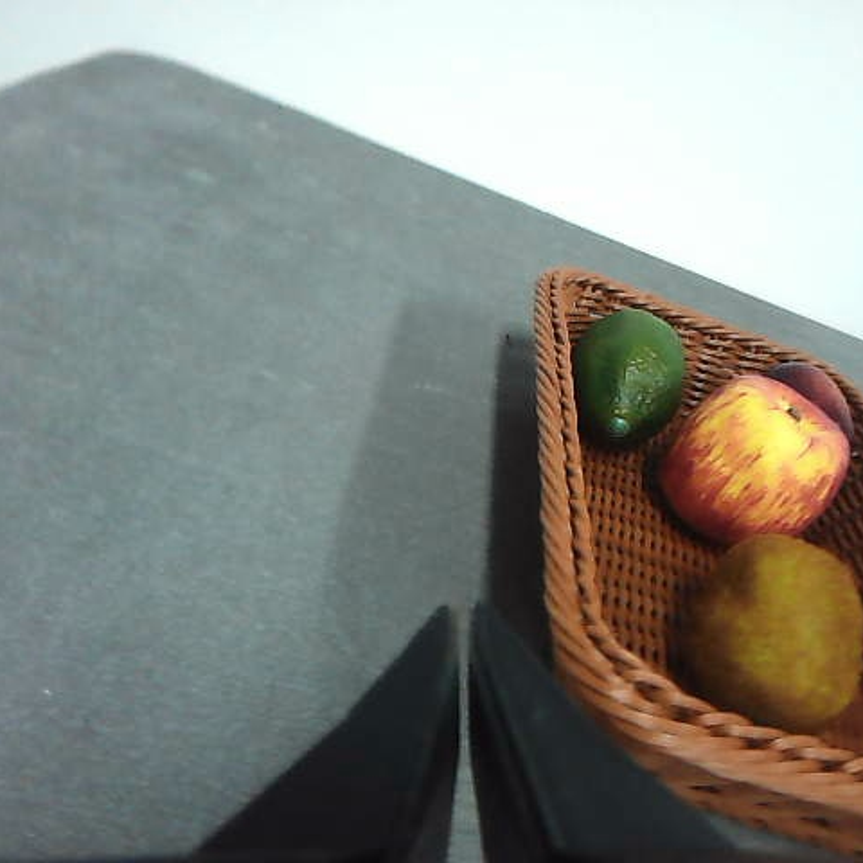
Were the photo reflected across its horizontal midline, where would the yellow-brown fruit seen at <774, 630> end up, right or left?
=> Right
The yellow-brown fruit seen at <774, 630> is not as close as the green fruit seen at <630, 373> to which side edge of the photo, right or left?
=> Left
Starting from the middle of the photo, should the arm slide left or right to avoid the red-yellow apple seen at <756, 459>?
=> Left
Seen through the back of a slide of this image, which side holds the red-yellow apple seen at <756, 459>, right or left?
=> Left
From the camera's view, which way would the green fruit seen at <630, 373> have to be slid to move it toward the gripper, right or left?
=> Left
